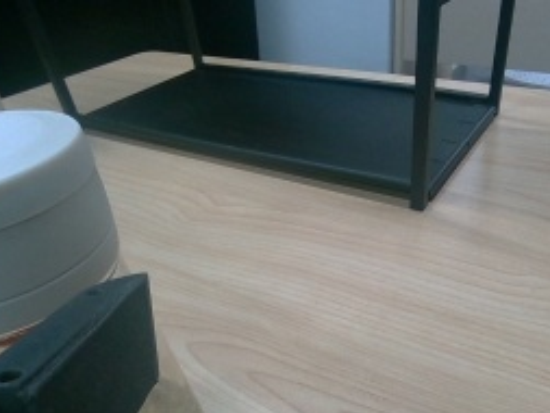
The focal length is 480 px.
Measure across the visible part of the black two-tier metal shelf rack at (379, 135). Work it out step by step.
Physical size ≈ 48.7 cm
Edge pixels: (61, 105), (498, 105)
Apparent size = 498 - 61 = 437 px
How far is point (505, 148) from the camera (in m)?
0.457
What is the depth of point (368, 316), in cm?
27.5
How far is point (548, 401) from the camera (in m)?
0.226
